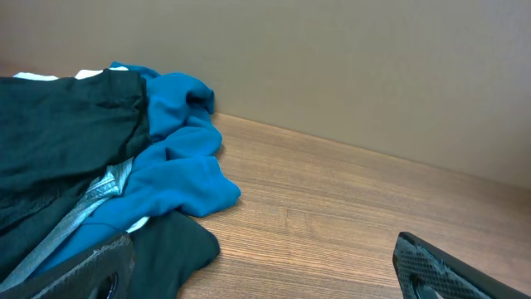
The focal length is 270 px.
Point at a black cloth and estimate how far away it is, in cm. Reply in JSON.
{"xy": [176, 246], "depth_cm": 26.7}
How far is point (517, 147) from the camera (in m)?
0.662
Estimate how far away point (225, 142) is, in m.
0.506
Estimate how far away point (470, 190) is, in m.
0.627
